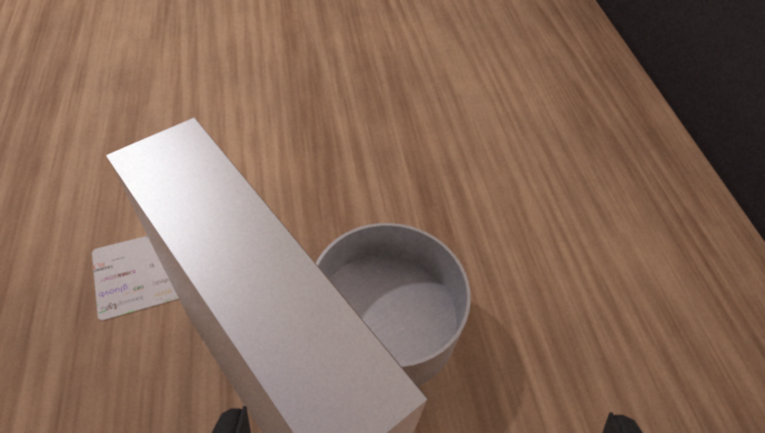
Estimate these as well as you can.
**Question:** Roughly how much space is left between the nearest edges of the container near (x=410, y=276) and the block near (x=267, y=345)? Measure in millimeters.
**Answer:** 12

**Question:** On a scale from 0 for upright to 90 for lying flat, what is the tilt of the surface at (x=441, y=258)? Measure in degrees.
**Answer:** 0

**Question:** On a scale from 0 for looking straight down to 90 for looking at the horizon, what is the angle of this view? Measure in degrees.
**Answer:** 36

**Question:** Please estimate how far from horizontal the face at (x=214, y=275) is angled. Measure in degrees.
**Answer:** 0

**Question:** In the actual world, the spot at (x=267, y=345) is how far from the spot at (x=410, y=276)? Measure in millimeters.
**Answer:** 187

